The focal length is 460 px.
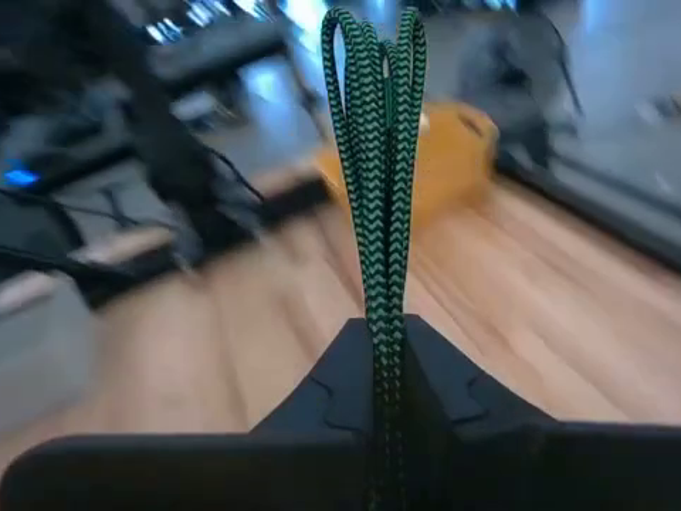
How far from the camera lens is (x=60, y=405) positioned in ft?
1.537

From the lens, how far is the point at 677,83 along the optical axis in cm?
231.3

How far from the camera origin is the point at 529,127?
586 mm

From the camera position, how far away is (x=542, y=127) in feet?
1.951

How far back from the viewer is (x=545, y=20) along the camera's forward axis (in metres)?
2.050

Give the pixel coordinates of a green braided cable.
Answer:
(375,185)

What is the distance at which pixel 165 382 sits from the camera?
0.460 meters

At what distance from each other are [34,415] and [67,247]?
3.963ft

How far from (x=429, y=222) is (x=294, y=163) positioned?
31.9cm

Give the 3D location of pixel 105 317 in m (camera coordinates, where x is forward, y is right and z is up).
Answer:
(0.579, -0.300, -0.079)

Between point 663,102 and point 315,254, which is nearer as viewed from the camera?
point 315,254

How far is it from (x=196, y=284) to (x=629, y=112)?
2.390 meters

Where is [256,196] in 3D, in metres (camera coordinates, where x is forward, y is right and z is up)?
(0.679, -0.125, 0.087)

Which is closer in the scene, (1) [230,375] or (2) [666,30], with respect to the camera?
(1) [230,375]

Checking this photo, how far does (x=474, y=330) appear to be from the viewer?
0.407 m

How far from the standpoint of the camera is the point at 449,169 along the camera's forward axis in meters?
0.529

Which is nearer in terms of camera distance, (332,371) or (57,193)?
(332,371)

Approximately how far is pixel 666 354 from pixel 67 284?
0.576m
